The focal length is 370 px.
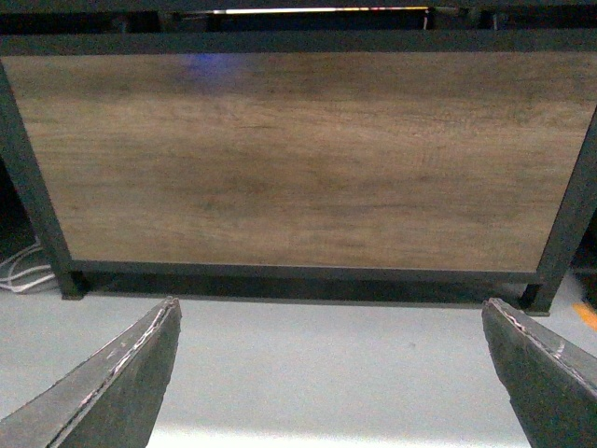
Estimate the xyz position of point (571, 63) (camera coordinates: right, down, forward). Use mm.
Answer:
(396, -241, 536)

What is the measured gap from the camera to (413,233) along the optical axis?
2.301ft

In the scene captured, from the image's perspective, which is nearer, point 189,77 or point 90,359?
point 90,359

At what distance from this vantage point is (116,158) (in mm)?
649

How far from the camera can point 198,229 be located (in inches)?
28.38

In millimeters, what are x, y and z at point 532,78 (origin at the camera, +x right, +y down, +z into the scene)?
(348, -223, 549)

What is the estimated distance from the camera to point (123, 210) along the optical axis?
708mm

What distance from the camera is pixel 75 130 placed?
625 millimetres

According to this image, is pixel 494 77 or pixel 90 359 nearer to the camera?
pixel 90 359

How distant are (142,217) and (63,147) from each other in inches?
7.01

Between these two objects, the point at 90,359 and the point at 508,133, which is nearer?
the point at 90,359

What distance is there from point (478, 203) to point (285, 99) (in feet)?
1.265

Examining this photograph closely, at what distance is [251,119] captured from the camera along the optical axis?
601 mm

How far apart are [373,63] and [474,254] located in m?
0.413

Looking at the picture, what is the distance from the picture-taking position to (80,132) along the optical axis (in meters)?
0.626

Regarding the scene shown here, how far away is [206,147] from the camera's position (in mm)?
629

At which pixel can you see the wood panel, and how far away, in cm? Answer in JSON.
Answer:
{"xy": [298, 159], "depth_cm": 63.2}

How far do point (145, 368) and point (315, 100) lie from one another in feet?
1.813
